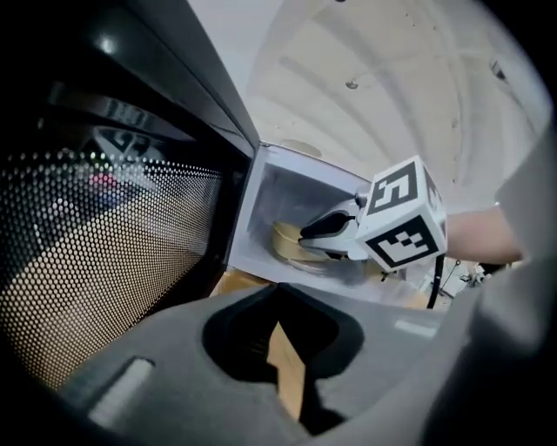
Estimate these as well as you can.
**Question:** Does the spot at pixel (271, 145) lie farther from the camera than the spot at pixel (244, 255)? (Y/N)
**Answer:** N

**Question:** Does the spot at pixel (244, 123) lie farther from the camera than the tan container at (285, 238)? (Y/N)
**Answer:** N

**Question:** Does the spot at pixel (340, 210) lie farther from the camera than the spot at pixel (201, 196)? (Y/N)
**Answer:** Y

